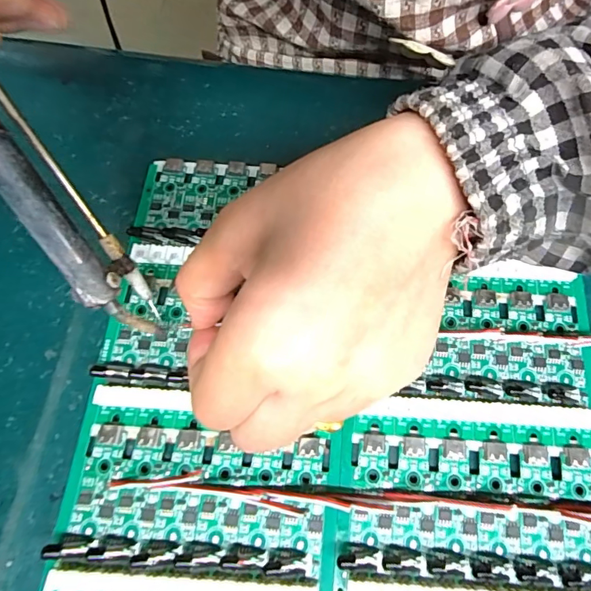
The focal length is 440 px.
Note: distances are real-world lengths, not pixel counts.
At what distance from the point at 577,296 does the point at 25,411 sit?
0.805ft

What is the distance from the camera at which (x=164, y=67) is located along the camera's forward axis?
0.251 m

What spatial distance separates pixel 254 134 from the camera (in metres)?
0.234

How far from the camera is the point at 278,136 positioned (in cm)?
23.2

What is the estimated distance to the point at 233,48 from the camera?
28.3 centimetres

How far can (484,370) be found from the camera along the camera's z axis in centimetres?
18.5

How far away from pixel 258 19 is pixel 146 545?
0.859 ft

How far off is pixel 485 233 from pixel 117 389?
0.158 meters

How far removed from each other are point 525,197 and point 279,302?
0.085 meters

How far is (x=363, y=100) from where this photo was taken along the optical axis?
0.234 metres

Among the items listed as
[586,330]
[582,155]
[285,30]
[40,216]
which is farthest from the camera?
[285,30]

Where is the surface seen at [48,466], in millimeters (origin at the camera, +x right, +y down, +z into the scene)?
(-98, 68, 199)

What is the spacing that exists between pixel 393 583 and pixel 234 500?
2.58 inches

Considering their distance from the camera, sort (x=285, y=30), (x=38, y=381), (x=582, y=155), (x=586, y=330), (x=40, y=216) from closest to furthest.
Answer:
(x=582, y=155) → (x=40, y=216) → (x=586, y=330) → (x=38, y=381) → (x=285, y=30)

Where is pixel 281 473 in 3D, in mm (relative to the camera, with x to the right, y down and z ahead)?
(-4, 70, 186)

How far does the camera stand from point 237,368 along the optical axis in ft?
0.433

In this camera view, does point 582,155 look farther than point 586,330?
No

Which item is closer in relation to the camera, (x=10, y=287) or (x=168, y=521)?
(x=168, y=521)

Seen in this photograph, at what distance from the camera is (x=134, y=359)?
0.672 feet

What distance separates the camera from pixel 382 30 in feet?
0.676

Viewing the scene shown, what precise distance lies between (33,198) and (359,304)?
115 millimetres

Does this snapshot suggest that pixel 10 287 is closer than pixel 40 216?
No

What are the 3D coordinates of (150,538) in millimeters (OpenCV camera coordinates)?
(-53, 90, 185)
